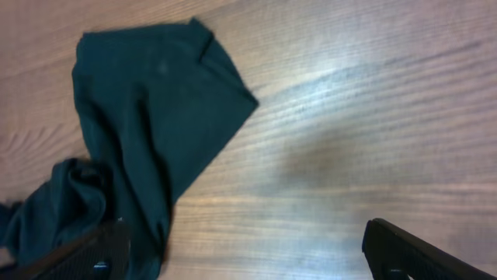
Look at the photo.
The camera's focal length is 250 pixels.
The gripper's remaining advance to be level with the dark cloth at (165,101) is 215 millimeters.
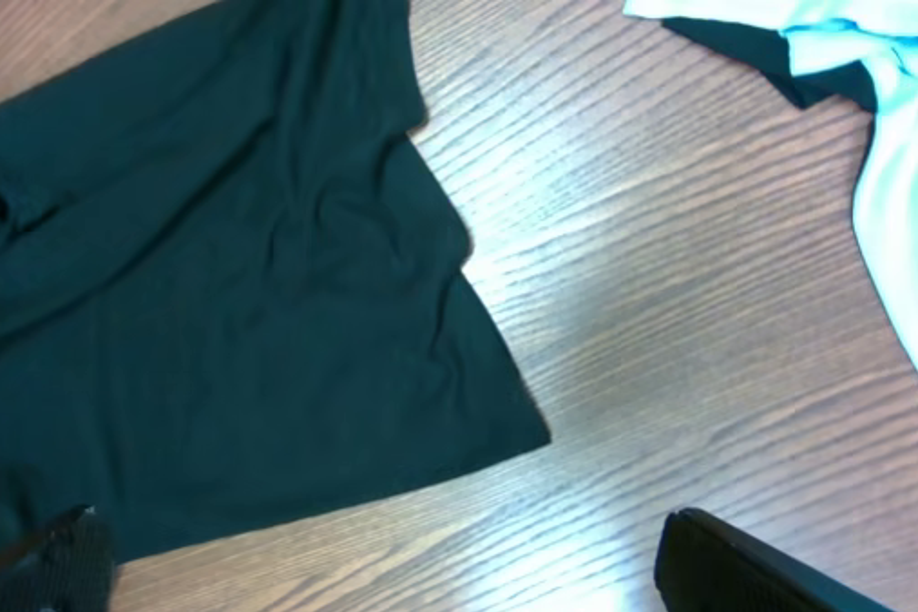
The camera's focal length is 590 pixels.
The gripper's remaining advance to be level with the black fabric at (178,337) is 339 millimeters.
